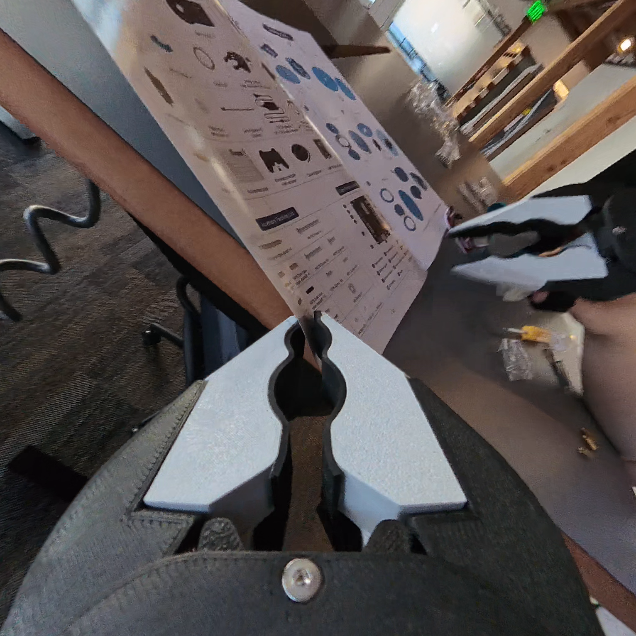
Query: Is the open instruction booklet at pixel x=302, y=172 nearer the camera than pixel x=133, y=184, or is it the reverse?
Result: pixel x=133, y=184
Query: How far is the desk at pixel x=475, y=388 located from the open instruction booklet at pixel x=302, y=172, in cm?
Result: around 18.9 centimeters
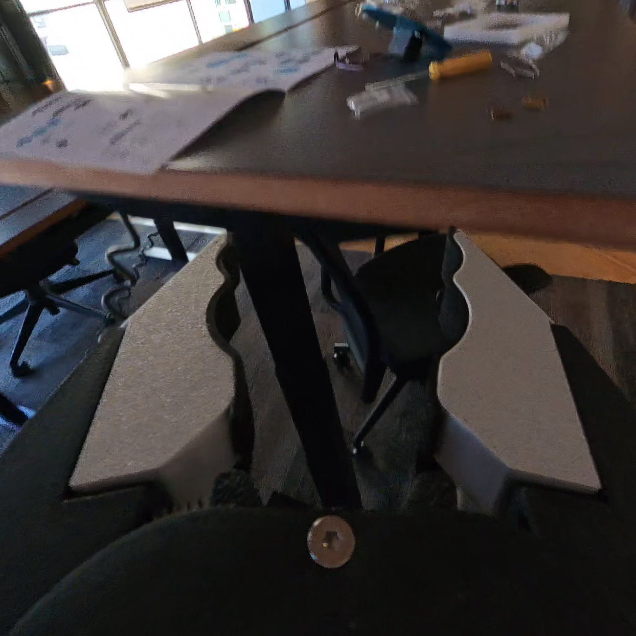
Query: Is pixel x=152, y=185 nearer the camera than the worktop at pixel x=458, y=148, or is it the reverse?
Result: the worktop at pixel x=458, y=148
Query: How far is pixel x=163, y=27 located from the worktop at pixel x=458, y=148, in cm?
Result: around 511.5 centimeters
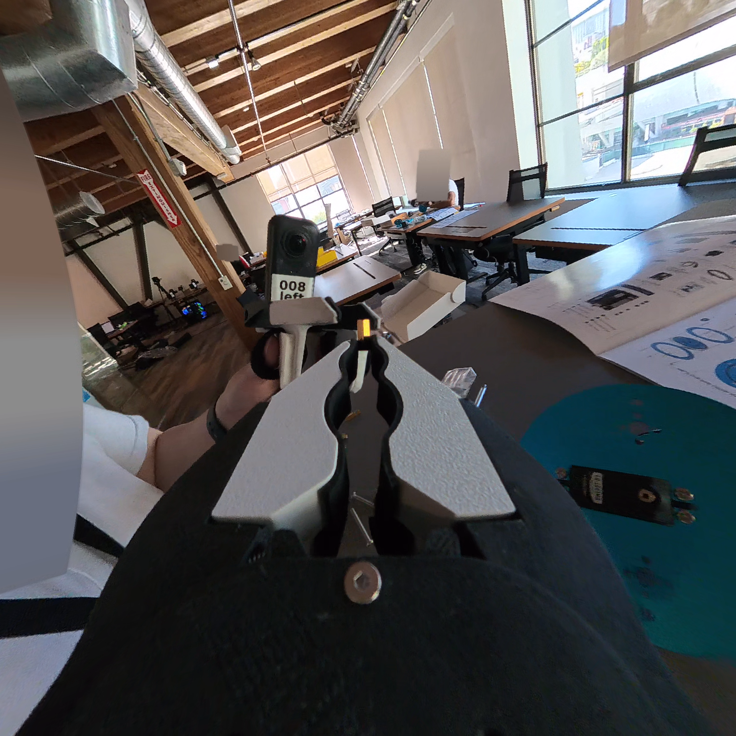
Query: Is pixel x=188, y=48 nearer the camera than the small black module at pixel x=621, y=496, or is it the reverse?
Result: the small black module at pixel x=621, y=496
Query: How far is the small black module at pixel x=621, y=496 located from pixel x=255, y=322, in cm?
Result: around 23.9 centimeters
